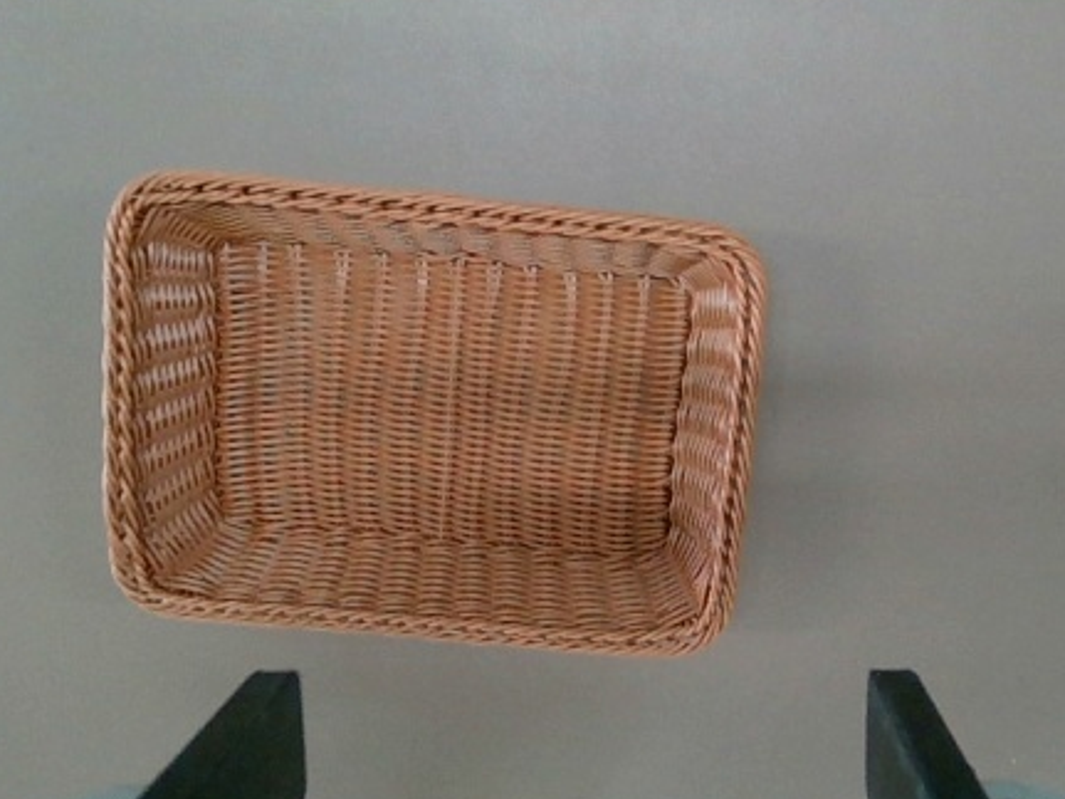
1. the brown basket, width
Around 23.8 cm across.
2. Longest side of the brown basket — how long?
around 34.0 cm
3. So how far away from us is the brown basket in this picture?
56.6 cm, roughly.
